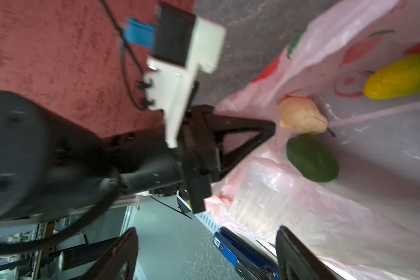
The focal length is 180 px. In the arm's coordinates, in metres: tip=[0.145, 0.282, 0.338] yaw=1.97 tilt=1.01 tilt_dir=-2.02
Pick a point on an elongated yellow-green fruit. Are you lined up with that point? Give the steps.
Elongated yellow-green fruit: at (414, 73)
Spot straight below the gripper: (332, 196)
Gap right in the image: about 0.119 m
Gap up in the image: about 0.155 m
Image right, in the arm's axes = (cos(yaw), sin(yaw)) = (cos(1.97), sin(1.97)) = (-0.389, 0.921)
Image up, in the arm's axes = (-sin(yaw), cos(yaw)) = (-0.921, -0.389)
Move = gap right * image right + gap up * image up = 0.119 * (-0.389, 0.921) + 0.155 * (-0.921, -0.389) = (-0.189, 0.049) m
New position = tip + move = (0.145, 0.282) + (-0.189, 0.049) = (-0.044, 0.331) m
Distance to move = sqrt((-0.189)^2 + 0.049^2) = 0.195 m
Lined up (within 0.02 m)? 0.195 >= 0.02, so no
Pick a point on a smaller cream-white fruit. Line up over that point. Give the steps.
Smaller cream-white fruit: at (303, 116)
Spot straight below the gripper: (332, 196)
Gap right in the image: about -0.013 m
Gap up in the image: about 0.126 m
Image right, in the arm's axes = (cos(yaw), sin(yaw)) = (cos(1.97), sin(1.97)) = (-0.389, 0.921)
Image up, in the arm's axes = (-sin(yaw), cos(yaw)) = (-0.921, -0.389)
Move = gap right * image right + gap up * image up = -0.013 * (-0.389, 0.921) + 0.126 * (-0.921, -0.389) = (-0.111, -0.061) m
New position = tip + move = (0.145, 0.282) + (-0.111, -0.061) = (0.034, 0.221) m
Distance to move = sqrt((-0.111)^2 + (-0.061)^2) = 0.127 m
Lined up to begin with (within 0.02 m)? 0.127 >= 0.02, so no
